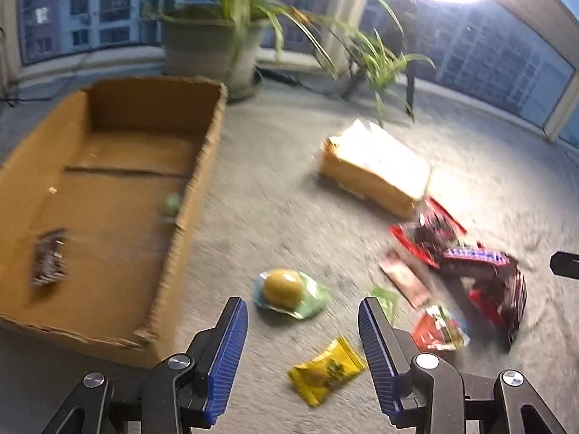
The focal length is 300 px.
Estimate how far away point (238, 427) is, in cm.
14.2
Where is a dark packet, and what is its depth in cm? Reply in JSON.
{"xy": [49, 256], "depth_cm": 15.9}
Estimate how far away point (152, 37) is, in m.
0.427
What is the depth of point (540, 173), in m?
0.520
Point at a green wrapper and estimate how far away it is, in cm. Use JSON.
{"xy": [289, 293], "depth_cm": 19.4}
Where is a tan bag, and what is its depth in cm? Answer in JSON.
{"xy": [376, 167], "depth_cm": 28.4}
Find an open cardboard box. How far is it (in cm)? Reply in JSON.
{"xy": [192, 196], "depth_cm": 17.1}
